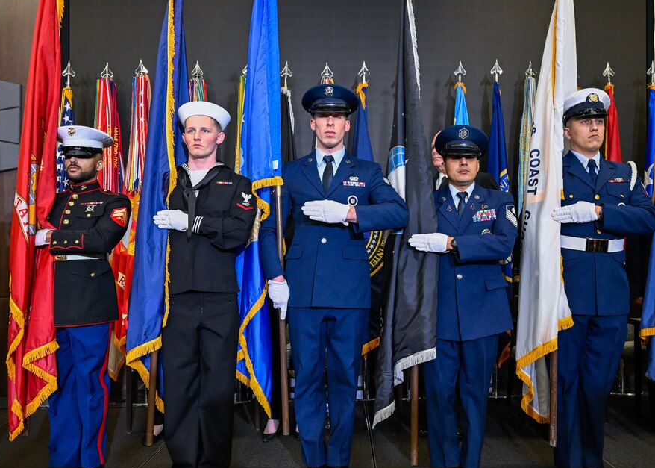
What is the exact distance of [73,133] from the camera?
3019 mm

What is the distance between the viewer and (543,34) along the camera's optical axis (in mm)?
4694

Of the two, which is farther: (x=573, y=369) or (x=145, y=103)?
(x=145, y=103)

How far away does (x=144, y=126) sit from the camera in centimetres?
440

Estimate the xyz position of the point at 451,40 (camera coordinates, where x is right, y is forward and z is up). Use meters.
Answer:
(1.04, 4.74, 1.61)

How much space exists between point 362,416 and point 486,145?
7.21ft

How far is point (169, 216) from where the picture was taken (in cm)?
275

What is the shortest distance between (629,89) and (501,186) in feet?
4.75

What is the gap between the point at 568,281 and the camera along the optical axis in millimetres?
2863

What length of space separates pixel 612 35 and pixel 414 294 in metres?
3.33

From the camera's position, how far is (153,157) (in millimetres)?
2958

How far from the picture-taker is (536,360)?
3036mm

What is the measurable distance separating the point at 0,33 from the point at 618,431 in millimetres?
5482

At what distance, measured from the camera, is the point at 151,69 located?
190 inches

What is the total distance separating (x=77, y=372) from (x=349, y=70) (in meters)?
3.06

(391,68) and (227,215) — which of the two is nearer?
(227,215)

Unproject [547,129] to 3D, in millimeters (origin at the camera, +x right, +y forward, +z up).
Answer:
(1180, 3041, 560)

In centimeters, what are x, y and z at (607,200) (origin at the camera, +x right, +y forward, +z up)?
(141, 285, 17)

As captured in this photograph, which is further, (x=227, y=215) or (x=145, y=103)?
(x=145, y=103)

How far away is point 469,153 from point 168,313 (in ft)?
5.36

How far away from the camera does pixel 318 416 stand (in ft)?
9.14
